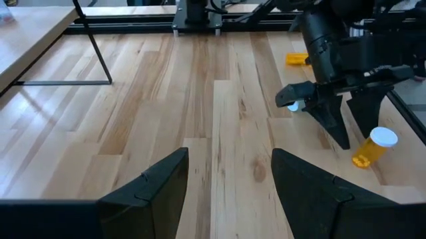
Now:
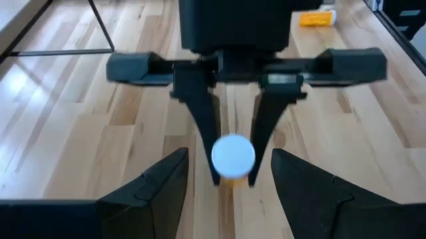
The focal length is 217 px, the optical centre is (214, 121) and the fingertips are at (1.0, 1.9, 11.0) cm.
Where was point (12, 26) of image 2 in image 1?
[19, 63]
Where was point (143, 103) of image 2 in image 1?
[132, 136]
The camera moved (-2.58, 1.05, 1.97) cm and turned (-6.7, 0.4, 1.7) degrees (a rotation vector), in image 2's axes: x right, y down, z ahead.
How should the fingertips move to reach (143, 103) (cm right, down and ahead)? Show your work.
Match in image 1: (132, 136)
Lens distortion: small
Without the rotation = (132, 136) rotated by (6.7, -0.4, -1.7) degrees = (131, 113)
Shift in x = 131 − 143 = -12 px
Pixels from centre = 131 − 214 = -83 px
Depth = (focal length × move right − pixels from centre × move ahead) / shift = (217 × (-2.58) − (-83) × 1.97) / (-12) = (-559.86 − (-163.51)) / (-12) = -396.35 / (-12) = 33.0 cm
Right of the camera = (x − centre x) × depth / focal length = (143 − 214) × 33.0 / 217 = -10.8 cm
Down from the camera = (y − centre y) × depth / focal length = (103 − 121) × 33.0 / 217 = -2.7 cm
From the fingertips = (right, down, depth) − fingertips = (-10.8, -2.7, 33.0) − (1.0, 1.9, 11.0) = (-11.8, -4.6, 22.0) cm
If I closed now, would that point be between the fingertips? no
